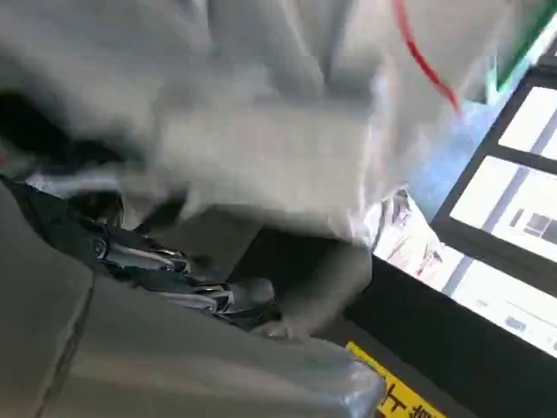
Camera distance of point (472, 322)? Use centimetres.
Answer: 22.8 cm
Camera distance of point (531, 358)? Use centimetres.
Answer: 20.5 cm
Camera distance of point (426, 391)? Use centimetres.
Answer: 22.1 cm
Camera distance of point (490, 395)? Use centimetres.
Answer: 20.6 cm
Camera distance of point (357, 314)? Use centimetres.
Answer: 26.9 cm
